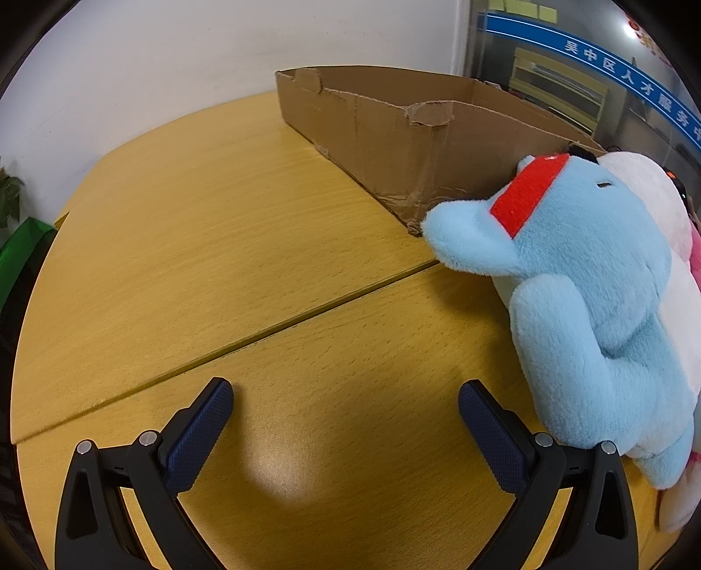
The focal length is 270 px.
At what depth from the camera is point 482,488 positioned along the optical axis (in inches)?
3.34

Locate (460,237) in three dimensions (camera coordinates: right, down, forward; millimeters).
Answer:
(46, -27, 101)

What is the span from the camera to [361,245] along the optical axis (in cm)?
16.6

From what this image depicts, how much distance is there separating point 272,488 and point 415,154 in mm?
178

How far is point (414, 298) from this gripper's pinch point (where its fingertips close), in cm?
5.3

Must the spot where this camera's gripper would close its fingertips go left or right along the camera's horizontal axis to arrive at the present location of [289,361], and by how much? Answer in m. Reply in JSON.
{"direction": "left", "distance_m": 0.027}

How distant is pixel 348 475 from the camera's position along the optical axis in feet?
0.302

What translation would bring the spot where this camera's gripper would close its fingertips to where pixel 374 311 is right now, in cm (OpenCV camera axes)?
(1.4, -3.0, 0.7)

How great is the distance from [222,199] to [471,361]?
221mm

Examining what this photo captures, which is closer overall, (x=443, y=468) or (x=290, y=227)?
(x=443, y=468)

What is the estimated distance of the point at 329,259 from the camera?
0.521 feet

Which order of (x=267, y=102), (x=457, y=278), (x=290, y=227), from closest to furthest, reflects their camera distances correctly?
(x=457, y=278), (x=290, y=227), (x=267, y=102)

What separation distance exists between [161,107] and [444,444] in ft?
2.934

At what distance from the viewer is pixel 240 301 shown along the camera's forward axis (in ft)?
0.461

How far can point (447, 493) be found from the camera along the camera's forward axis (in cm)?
8.5

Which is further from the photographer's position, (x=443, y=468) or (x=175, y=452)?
(x=443, y=468)

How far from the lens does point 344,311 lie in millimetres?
138

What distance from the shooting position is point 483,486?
85 mm

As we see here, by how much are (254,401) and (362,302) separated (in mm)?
74

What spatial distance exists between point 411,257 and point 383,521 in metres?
0.143

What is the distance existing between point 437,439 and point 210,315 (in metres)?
0.130

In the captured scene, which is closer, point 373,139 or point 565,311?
point 565,311

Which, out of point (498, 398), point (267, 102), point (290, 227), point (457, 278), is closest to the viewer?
point (498, 398)

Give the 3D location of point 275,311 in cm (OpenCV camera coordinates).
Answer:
(-3.8, 0.4, 13.7)

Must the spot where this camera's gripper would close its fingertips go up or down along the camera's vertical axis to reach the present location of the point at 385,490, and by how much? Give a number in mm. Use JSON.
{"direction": "down", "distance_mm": 40}

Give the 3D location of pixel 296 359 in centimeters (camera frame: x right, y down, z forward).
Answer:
(-2.4, 2.6, 12.2)

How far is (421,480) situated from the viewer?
9.0cm
